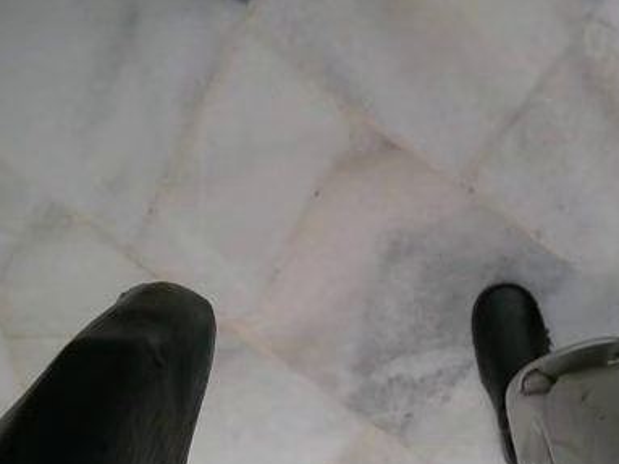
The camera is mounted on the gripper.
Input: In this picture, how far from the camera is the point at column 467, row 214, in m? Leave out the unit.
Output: 0.622
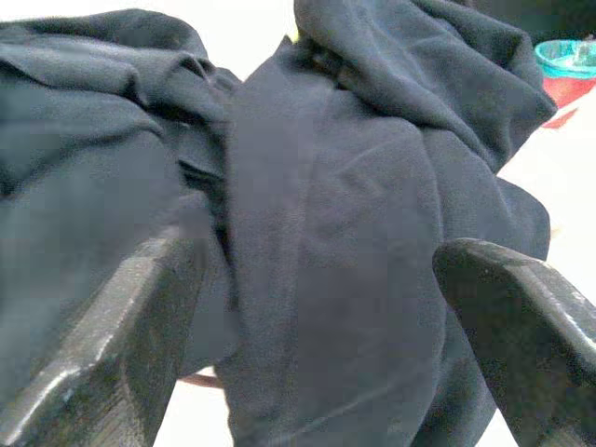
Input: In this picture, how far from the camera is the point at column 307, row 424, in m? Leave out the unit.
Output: 0.147
